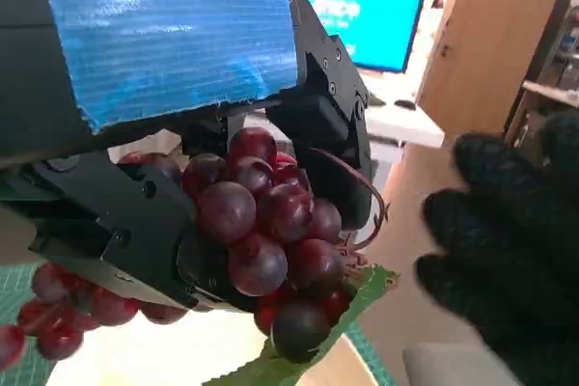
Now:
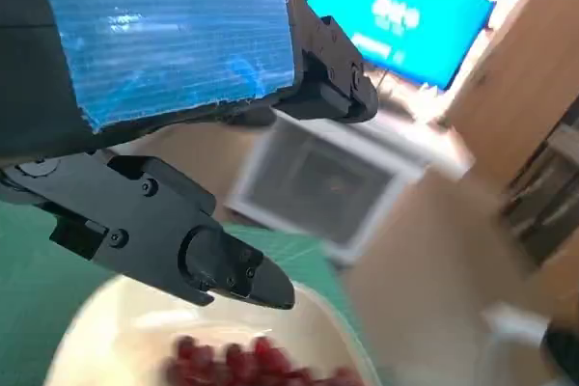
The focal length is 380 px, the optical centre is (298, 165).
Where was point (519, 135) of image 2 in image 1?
[495, 92]
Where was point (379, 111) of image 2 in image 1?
hidden
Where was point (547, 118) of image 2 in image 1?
[516, 69]
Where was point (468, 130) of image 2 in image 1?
[445, 100]
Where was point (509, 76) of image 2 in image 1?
[469, 39]
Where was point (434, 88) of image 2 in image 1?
[391, 71]
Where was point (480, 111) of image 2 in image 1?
[451, 79]
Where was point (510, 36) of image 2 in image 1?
[459, 1]
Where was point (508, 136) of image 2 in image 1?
[484, 96]
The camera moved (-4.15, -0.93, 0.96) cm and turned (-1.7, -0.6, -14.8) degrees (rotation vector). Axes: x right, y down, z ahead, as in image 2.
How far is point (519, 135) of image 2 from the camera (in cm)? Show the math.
Same point in image 1: (495, 92)
Lens distortion: small
Without the rotation = (495, 92) rotated by (1.7, 0.6, 14.8) degrees = (515, 134)
Shift in x = 515 - 519 = -4 px, too small to triangulate
Depth by eye ~ 320.2 cm
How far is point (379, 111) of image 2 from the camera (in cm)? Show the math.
Same point in image 1: hidden, so can't triangulate
Depth by eye ~ 121.8 cm
